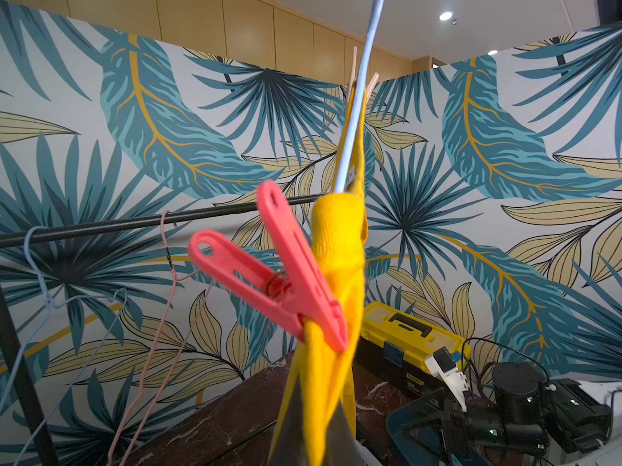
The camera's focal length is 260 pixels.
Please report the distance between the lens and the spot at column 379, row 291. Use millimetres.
Around 1096 millimetres.

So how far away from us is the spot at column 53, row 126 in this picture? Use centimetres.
Looks like 50.8 centimetres.

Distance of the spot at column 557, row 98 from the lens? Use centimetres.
Close to 59.7 centimetres.

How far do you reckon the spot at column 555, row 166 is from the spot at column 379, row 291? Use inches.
They're about 26.7 inches apart.

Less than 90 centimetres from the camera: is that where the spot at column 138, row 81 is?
Yes

